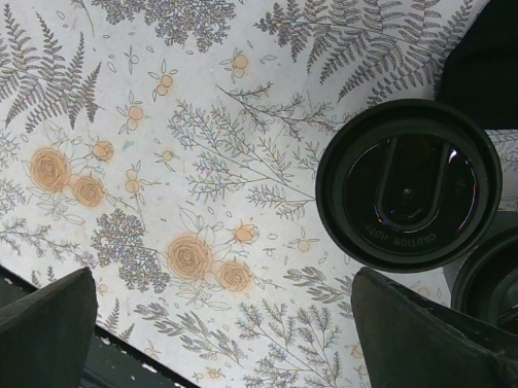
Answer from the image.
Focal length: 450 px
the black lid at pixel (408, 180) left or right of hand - right
